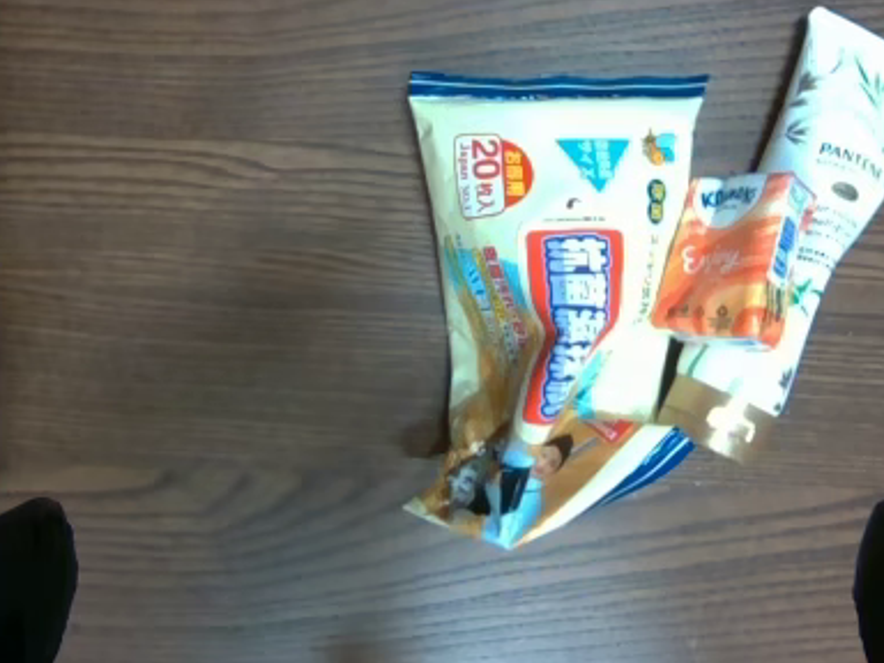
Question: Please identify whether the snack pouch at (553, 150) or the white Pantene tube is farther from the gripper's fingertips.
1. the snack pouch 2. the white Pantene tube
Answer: 2

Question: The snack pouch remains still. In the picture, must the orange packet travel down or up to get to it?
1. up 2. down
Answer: 1

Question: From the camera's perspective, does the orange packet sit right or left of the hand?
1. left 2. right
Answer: 2

